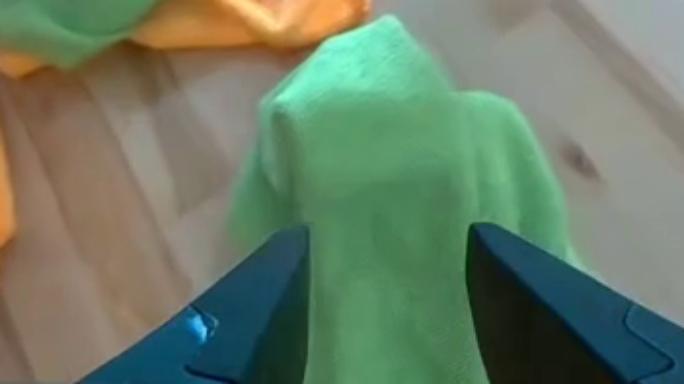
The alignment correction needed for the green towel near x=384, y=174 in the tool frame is 0.5 centimeters to the right and 3.4 centimeters down.
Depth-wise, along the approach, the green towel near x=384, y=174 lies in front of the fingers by 11.8 centimeters.
